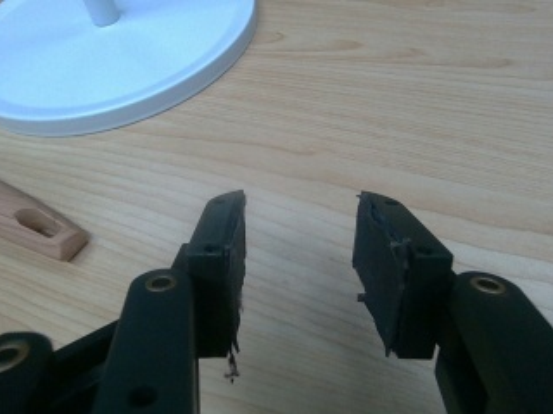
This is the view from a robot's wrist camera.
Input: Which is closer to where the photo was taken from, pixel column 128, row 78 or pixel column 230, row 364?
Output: pixel column 230, row 364
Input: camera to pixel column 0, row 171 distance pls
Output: 19.8 centimeters
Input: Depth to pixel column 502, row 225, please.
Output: 15.8 centimeters
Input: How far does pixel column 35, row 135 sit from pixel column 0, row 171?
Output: 2.8 centimeters
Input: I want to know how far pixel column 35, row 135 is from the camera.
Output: 21.1 centimeters
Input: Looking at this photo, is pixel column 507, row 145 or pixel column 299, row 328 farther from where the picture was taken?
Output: pixel column 507, row 145
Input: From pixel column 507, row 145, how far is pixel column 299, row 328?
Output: 13.2 centimeters
